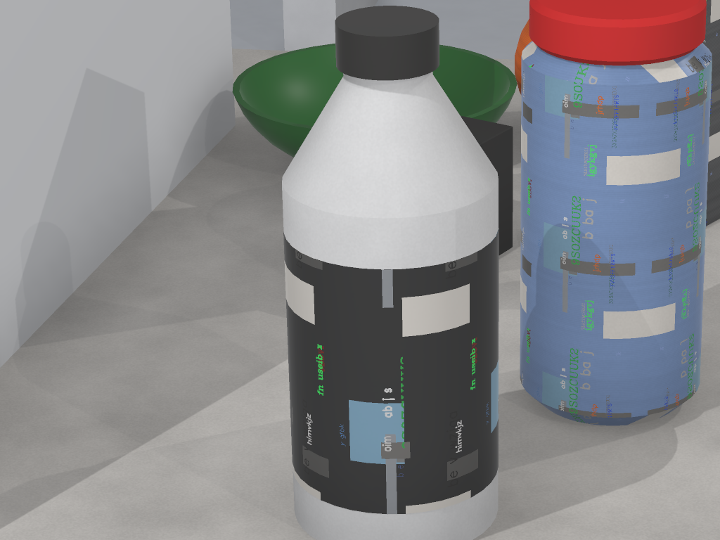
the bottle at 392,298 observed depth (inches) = 26.4
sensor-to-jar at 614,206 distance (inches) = 29.3
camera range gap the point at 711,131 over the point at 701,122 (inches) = 6.9
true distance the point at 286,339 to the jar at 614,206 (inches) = 6.2
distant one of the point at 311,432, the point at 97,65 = point at 97,65
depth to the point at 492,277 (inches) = 27.2
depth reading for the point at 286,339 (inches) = 33.5
